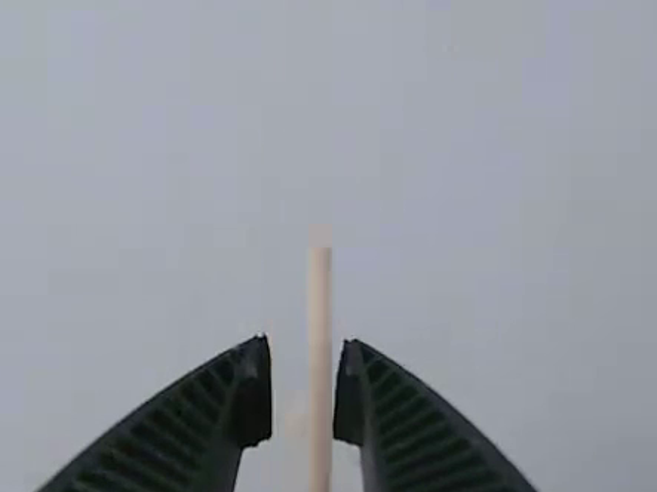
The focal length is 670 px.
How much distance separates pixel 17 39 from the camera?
0.360 m

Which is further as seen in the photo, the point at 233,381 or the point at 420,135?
the point at 420,135

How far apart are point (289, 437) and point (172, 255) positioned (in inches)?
5.58

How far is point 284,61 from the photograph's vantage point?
34.7 centimetres

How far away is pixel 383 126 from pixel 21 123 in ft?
0.671

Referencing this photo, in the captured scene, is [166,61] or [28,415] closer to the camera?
[166,61]

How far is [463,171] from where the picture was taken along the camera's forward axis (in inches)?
13.86

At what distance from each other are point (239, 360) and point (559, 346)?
30.3 cm

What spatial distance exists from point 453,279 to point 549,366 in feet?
0.249

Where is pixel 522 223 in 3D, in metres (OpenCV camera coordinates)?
(0.103, -0.012, 0.357)

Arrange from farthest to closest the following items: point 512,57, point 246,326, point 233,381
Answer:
1. point 246,326
2. point 512,57
3. point 233,381

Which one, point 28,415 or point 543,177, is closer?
point 543,177

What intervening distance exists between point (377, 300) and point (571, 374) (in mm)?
117

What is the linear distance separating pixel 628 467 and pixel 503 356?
0.102 m

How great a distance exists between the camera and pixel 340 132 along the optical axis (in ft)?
1.167

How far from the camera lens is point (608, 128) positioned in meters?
0.330

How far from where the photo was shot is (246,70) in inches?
13.84

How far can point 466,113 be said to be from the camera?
34.0cm

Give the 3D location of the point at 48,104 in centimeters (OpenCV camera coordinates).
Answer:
(-15.6, -7.9, 37.1)

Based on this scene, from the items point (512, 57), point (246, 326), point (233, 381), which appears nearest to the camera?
point (233, 381)

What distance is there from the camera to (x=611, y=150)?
1.097 feet

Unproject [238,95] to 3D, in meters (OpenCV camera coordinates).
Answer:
(-0.048, -0.081, 0.355)

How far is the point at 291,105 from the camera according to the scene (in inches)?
13.90
